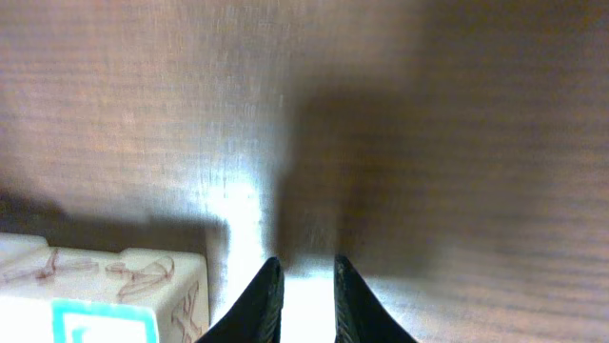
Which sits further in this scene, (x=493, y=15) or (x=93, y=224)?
(x=93, y=224)

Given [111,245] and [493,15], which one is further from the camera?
[111,245]

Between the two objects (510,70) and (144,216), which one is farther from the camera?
(144,216)

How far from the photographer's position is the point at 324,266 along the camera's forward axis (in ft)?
0.331

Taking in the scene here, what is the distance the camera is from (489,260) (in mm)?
94

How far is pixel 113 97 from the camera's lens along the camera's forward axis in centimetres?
10.0

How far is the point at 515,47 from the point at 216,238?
10.5 cm

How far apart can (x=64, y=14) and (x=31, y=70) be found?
0.072 ft

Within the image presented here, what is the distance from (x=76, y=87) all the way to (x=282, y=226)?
8.2cm

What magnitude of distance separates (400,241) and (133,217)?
0.090 metres

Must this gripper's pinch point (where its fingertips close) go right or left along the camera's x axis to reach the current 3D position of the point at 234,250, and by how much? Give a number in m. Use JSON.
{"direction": "left", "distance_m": 0.022}

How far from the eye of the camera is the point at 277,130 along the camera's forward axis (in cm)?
9.5

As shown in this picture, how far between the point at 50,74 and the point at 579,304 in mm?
182

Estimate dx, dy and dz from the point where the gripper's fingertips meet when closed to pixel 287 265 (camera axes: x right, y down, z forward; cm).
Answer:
(-0.4, -0.3, 0.8)

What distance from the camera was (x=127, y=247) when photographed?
109 millimetres

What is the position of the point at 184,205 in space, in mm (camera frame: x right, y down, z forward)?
(-39, 12, 103)

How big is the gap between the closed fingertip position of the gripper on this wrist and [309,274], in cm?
0.8

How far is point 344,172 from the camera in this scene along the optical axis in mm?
95

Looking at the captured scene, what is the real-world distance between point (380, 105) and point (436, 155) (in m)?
0.022

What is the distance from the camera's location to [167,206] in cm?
10.4

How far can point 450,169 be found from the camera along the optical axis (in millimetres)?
91

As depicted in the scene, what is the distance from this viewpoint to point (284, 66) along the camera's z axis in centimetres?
9.1

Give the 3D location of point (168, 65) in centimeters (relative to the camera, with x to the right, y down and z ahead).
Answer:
(-4.1, -3.3, 9.5)

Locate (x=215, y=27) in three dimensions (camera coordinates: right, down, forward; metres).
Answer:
(-0.026, -0.043, 0.092)
